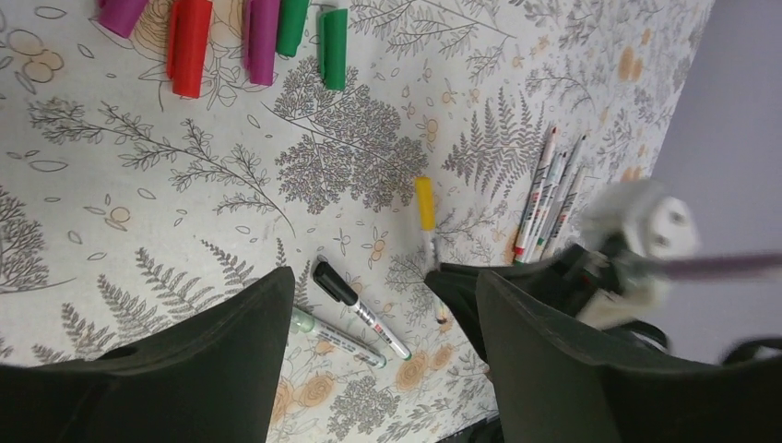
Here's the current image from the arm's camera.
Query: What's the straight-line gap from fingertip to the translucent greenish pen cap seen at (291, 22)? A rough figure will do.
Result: 136mm.
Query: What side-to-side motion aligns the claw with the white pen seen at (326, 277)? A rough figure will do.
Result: 41mm left.
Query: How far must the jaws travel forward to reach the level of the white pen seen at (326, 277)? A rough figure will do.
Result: 59mm.
